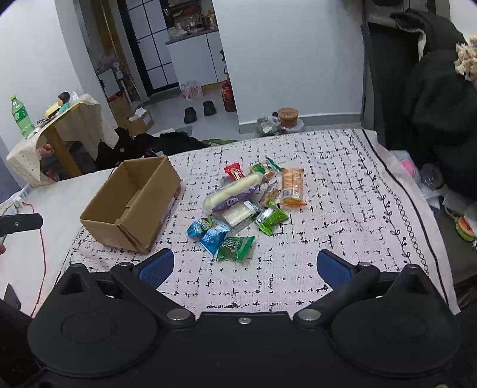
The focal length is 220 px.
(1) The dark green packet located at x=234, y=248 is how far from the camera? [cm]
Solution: ~35.1 centimeters.
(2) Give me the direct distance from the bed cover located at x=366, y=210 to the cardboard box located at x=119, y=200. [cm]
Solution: ~56.4 centimeters.
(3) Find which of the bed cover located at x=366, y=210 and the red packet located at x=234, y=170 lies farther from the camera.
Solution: The red packet.
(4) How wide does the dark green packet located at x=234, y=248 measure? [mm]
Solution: ~51 millimeters.
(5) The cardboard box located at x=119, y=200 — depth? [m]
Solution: ~0.508 meters.
